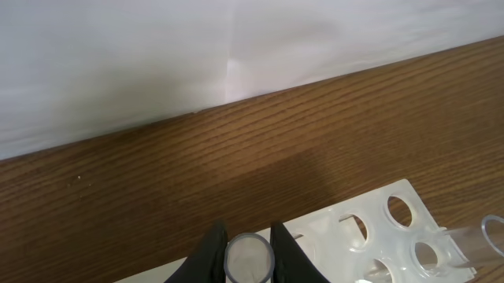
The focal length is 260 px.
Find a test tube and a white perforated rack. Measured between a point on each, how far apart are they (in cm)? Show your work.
Test tube: at (249, 258), depth ~ 7.2 cm
White perforated rack: at (345, 255), depth ~ 12.4 cm
Offset in the image plane ~ 5.3 cm
Depth offset = 12.4 - 7.2 = 5.2 cm
Straight-line distance = sqrt(offset in the image plane**2 + depth offset**2) = sqrt(5.3**2 + 5.2**2) = 7.4 cm
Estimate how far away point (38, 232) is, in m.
0.197
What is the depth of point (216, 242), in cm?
7.9
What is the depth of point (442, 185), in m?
0.250
